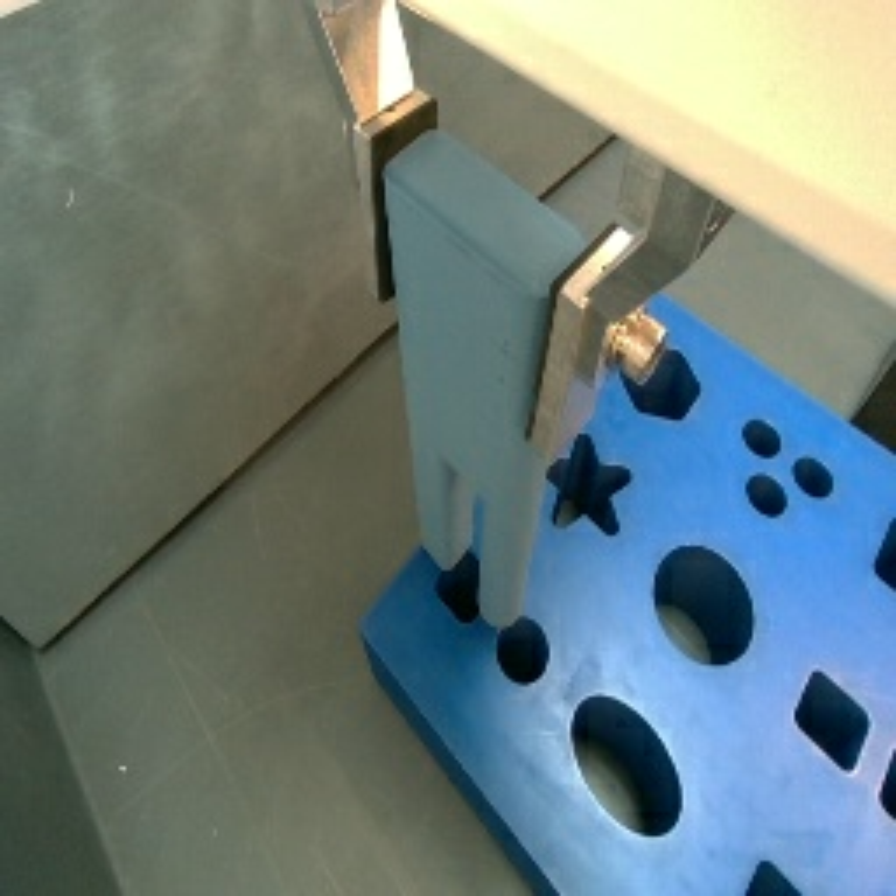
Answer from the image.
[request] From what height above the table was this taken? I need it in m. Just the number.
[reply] 0.280
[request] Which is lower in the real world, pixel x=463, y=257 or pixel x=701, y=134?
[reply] pixel x=463, y=257
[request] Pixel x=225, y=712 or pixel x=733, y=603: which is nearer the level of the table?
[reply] pixel x=225, y=712
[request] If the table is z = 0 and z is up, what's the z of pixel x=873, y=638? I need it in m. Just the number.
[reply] 0.048
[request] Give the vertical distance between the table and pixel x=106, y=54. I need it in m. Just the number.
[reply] 0.141
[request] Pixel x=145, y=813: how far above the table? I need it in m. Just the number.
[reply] 0.000
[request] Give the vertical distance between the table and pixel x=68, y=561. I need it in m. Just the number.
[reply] 0.022
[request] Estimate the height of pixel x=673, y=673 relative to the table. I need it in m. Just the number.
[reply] 0.049
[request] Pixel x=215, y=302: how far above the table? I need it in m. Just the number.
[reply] 0.058
